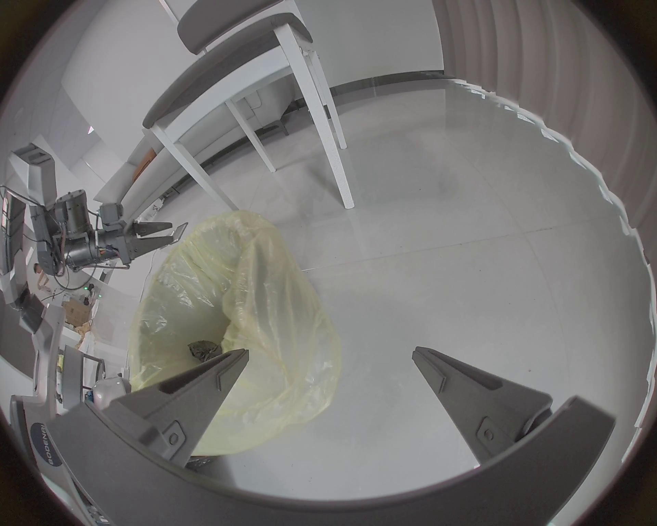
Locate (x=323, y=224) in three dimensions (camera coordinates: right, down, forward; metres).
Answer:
(-0.010, -0.103, 0.467)

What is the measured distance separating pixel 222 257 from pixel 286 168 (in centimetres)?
65.1

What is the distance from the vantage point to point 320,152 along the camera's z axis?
696 mm

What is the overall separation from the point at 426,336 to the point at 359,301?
0.139 m

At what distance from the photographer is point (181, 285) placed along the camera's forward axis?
0.215 m

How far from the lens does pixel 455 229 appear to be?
33.5 cm

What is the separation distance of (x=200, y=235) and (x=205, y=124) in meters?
1.184

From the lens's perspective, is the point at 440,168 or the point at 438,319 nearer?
the point at 438,319

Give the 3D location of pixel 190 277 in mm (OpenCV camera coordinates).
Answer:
(-201, 21, 220)

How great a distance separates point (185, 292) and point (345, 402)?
1.021 feet

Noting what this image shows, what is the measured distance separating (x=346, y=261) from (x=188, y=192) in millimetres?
1579

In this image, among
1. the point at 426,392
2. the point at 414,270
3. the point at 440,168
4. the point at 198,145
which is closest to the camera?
the point at 426,392

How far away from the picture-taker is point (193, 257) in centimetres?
21.3

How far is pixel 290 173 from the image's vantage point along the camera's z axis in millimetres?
681

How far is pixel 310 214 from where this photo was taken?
506 mm

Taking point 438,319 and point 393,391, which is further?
point 438,319

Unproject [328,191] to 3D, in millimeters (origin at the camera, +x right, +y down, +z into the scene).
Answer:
(3, -226, 534)

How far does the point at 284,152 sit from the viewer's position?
2.718 feet

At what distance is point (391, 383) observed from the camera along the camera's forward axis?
24.7 centimetres

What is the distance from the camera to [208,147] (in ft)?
3.129

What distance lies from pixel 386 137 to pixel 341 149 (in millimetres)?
192

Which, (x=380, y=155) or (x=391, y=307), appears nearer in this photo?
(x=391, y=307)

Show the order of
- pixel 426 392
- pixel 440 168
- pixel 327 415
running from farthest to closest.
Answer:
pixel 440 168 > pixel 327 415 > pixel 426 392
